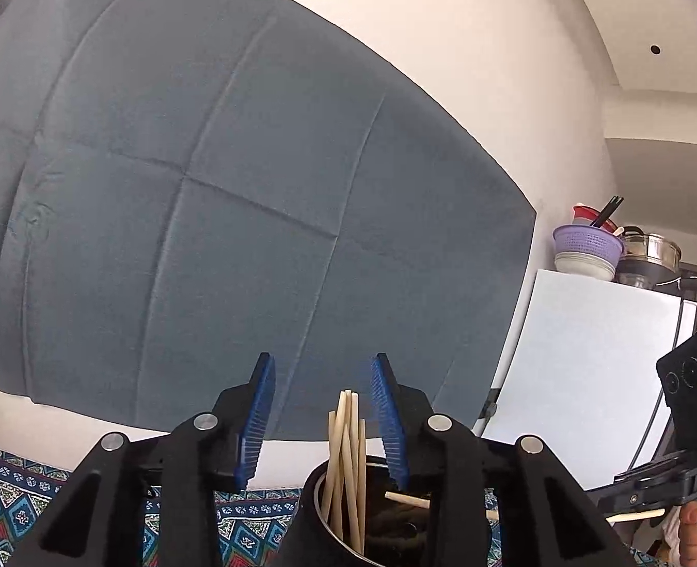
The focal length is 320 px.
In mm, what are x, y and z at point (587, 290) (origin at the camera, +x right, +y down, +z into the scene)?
(638, 19, 671)

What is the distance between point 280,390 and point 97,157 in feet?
1.202

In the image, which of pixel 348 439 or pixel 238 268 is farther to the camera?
pixel 238 268

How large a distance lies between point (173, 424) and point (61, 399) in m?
0.153

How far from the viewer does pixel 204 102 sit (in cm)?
28.9

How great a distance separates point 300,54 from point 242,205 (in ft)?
0.737

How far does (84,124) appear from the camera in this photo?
216mm

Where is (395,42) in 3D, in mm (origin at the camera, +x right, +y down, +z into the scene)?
(89, -403, 418)

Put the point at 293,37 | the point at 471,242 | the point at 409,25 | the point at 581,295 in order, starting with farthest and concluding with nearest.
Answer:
the point at 581,295, the point at 471,242, the point at 409,25, the point at 293,37

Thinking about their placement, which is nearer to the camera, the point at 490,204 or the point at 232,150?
the point at 232,150

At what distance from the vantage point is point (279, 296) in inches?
15.07

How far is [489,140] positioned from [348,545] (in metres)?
0.713

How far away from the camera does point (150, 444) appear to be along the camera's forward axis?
6.6cm

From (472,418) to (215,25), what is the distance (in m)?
0.960

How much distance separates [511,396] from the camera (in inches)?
30.32

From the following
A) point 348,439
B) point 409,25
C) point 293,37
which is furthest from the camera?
point 409,25

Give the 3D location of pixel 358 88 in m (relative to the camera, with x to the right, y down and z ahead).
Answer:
(0.020, -0.279, 0.396)

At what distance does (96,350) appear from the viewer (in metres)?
0.265

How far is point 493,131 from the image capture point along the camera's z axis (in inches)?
23.46

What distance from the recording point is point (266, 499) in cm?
28.8

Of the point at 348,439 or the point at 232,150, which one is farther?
the point at 232,150

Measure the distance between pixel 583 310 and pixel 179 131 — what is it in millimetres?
921

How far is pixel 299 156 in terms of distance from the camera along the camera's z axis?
0.367m
